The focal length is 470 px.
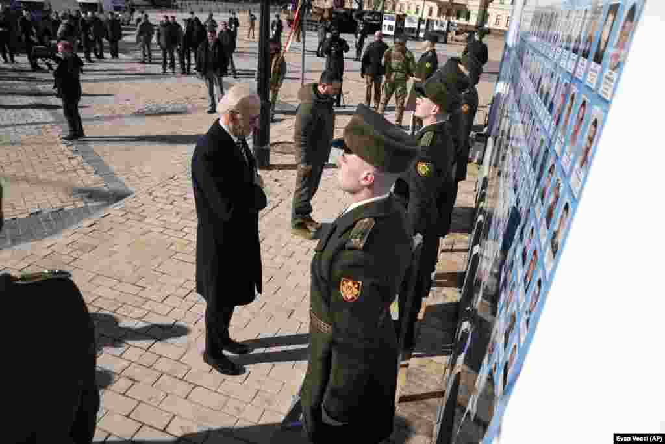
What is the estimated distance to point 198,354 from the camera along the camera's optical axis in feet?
13.4

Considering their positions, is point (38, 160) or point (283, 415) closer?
point (283, 415)

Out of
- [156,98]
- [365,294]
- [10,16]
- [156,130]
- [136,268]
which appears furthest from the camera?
[10,16]

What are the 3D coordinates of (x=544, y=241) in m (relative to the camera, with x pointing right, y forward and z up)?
(0.74, 1.62, -0.07)

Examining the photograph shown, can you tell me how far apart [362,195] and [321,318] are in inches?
25.3

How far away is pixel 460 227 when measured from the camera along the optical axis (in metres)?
6.93

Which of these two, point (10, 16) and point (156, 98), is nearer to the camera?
point (156, 98)

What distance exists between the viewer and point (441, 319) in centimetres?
476

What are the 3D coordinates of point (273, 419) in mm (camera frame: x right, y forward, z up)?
(-446, 3539, -1497)

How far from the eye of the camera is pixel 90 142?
9.41 m

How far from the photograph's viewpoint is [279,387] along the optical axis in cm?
384

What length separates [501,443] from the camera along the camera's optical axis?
1516mm

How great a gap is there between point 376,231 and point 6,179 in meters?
7.33

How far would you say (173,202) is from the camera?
6.96 m

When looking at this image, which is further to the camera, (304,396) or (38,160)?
(38,160)

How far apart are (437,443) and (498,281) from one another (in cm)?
111

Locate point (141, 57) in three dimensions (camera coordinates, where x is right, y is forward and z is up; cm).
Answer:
(-802, 1964, 691)

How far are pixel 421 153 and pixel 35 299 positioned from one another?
3.25 metres

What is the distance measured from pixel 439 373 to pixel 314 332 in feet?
6.38

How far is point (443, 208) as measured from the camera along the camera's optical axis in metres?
4.60

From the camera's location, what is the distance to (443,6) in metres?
69.2

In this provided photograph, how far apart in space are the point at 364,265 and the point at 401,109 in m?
9.83

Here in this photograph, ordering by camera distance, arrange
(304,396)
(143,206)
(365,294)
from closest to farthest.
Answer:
(365,294)
(304,396)
(143,206)
